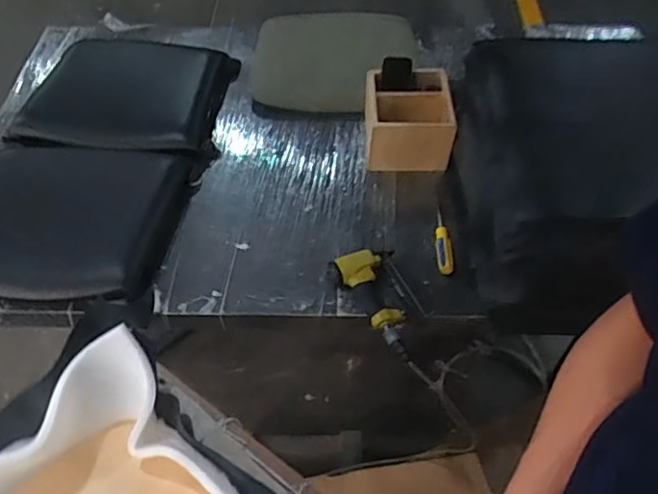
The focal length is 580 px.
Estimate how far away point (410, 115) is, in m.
1.377
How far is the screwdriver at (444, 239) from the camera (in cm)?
128.6
